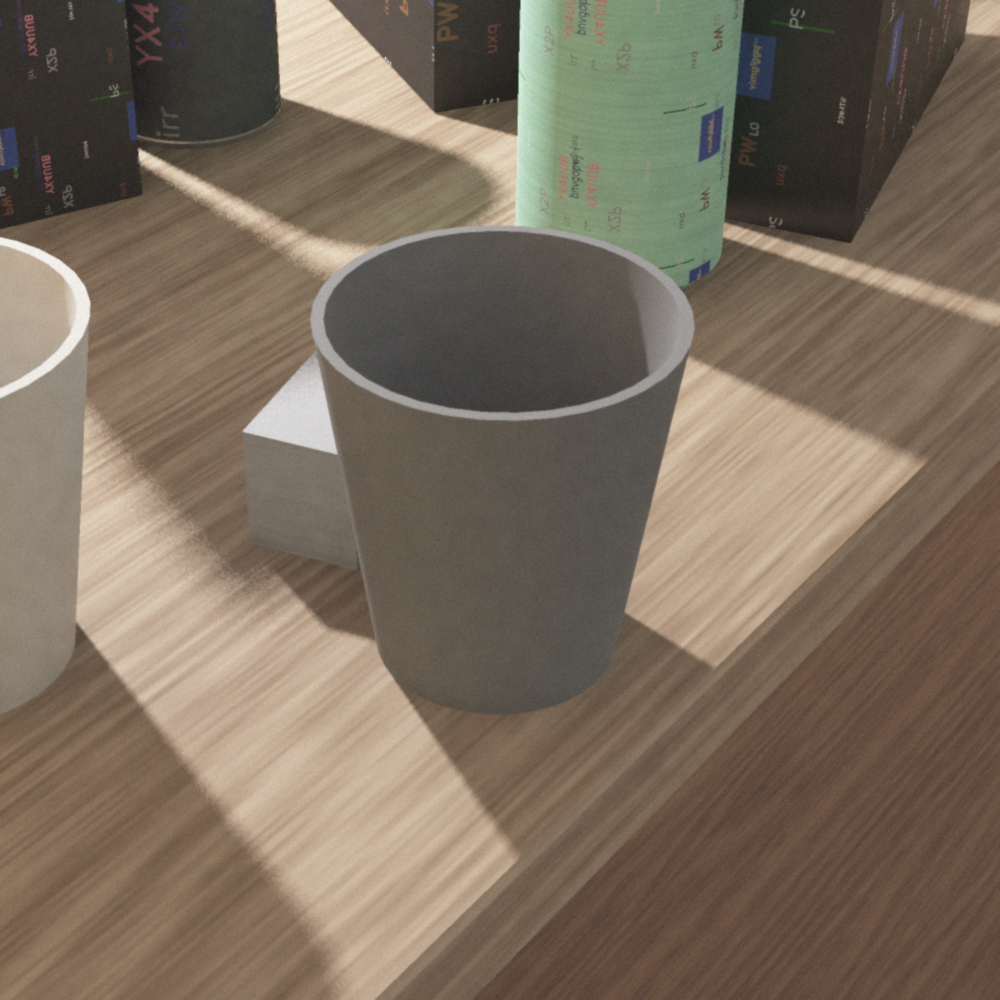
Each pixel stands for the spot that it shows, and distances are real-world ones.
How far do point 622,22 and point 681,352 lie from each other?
0.185 metres

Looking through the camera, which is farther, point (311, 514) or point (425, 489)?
point (311, 514)

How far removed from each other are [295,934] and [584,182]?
0.289 metres

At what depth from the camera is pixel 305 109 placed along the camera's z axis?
2.614 feet

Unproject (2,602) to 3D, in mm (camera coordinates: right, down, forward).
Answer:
(-117, 24, 485)

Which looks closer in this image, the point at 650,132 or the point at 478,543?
the point at 478,543

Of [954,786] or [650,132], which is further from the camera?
[954,786]

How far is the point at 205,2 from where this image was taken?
0.731 m

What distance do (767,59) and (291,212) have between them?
0.570 feet

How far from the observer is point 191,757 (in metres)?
0.497

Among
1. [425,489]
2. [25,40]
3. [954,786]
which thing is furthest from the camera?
[954,786]

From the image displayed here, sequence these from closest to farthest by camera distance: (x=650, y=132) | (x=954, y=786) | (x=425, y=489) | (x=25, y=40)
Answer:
(x=425, y=489), (x=650, y=132), (x=25, y=40), (x=954, y=786)

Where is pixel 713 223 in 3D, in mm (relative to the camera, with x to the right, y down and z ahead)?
(70, -91, 674)

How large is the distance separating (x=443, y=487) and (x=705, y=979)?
1.143m

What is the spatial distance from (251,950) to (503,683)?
3.73 inches

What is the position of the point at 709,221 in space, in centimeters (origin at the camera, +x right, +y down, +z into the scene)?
(6.8, -9.1, 67.1)

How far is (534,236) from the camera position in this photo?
51.5 cm

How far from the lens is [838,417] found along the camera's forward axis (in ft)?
2.049

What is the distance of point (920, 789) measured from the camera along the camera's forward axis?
1.704 metres

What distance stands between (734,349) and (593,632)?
17.9 centimetres

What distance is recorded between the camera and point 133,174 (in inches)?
28.69

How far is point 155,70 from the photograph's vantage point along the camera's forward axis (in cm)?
74.5

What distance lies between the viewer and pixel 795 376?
0.643 meters
